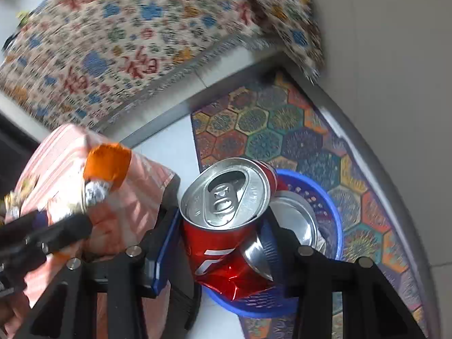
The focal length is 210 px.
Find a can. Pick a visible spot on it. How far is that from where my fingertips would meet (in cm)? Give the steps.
Where the fingertips would meet: at (219, 213), depth: about 12.9 cm
Can: at (221, 206), depth: about 10.5 cm
Ahead = object depth - fingertip depth = 10.5 - 12.9 = -2.4 cm
Right of the fingertips: about 0.1 cm
Down from the fingertips: about -1.0 cm
Distance = sqrt(ahead^2 + right^2 + down^2) = sqrt((-2.4)^2 + 0.1^2 + (-1.0)^2) = 2.6 cm
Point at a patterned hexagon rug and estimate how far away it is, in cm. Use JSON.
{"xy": [267, 120], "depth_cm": 73.8}
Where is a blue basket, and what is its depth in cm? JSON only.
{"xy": [325, 211], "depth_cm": 28.7}
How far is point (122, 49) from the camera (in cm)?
58.9
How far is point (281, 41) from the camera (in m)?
0.61
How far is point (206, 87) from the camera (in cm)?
83.9
